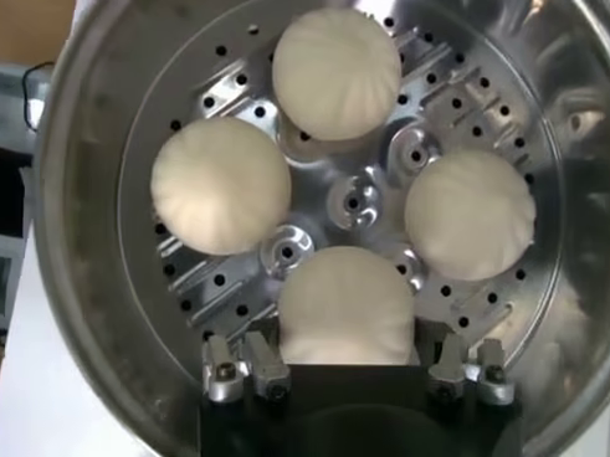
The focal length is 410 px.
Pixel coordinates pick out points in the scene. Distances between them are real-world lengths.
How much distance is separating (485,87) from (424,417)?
0.212 metres

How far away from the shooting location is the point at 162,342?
236mm

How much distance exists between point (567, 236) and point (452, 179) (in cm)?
8.3

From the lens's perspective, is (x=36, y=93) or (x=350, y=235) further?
(x=36, y=93)

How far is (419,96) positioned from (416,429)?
202 mm

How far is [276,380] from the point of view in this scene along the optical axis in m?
0.144

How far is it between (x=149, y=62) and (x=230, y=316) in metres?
0.150

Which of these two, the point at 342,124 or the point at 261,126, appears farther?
the point at 261,126

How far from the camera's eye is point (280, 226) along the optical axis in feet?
0.841

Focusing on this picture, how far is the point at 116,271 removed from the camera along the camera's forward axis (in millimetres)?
224

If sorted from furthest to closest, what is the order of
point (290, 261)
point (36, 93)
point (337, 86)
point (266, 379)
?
point (36, 93), point (290, 261), point (337, 86), point (266, 379)

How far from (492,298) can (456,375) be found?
128 millimetres

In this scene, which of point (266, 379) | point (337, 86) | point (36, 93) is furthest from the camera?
point (36, 93)

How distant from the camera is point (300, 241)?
257mm

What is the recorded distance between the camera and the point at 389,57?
0.222 metres

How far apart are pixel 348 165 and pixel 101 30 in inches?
5.76

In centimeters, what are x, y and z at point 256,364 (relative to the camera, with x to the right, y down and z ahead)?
(-1.8, 5.1, 15.5)

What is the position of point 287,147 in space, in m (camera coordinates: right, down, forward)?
(-0.010, -0.051, 0.259)

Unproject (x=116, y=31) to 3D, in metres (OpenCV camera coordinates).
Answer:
(-0.086, -0.090, 0.194)

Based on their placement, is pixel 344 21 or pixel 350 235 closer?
pixel 344 21

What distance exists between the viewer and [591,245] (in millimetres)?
216

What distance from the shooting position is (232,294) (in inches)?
9.95

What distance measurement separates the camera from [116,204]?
0.233 metres
